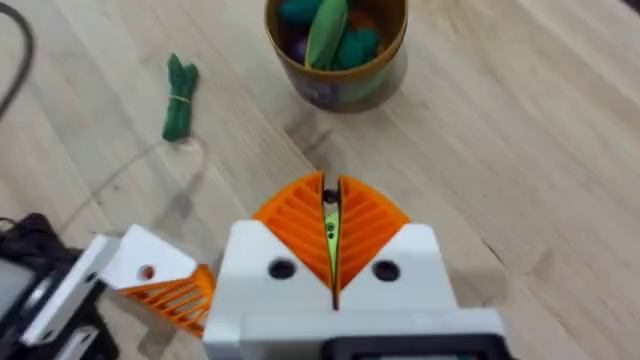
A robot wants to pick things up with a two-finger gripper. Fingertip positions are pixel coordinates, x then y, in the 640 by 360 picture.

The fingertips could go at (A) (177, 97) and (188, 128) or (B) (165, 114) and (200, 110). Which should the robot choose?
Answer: B

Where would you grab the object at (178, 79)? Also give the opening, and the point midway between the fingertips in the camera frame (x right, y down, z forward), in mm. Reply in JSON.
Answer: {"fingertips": [[167, 99], [199, 98]], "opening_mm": 40, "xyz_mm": [-173, -93, 448]}

